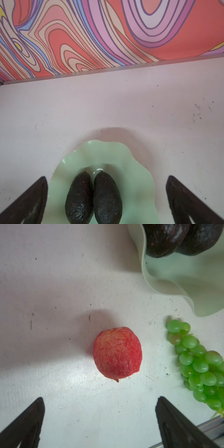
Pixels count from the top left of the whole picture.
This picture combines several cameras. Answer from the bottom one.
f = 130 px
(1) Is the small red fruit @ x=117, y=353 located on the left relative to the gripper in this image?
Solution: no
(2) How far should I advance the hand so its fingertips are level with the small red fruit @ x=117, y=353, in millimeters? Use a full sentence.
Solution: Along the gripper's pointing direction, the small red fruit @ x=117, y=353 lies ahead of the fingertips by 39 mm.
